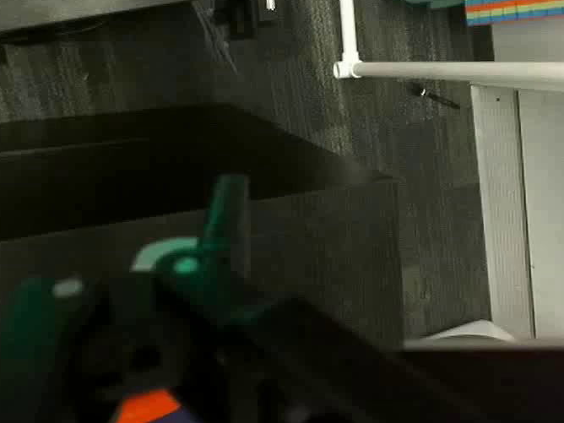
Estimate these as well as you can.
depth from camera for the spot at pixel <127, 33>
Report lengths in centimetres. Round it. 135 cm
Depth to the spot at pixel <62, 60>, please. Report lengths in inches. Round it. 52 in
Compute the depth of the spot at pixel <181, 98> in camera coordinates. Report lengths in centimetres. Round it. 140 cm
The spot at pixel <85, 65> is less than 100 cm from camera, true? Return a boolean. false
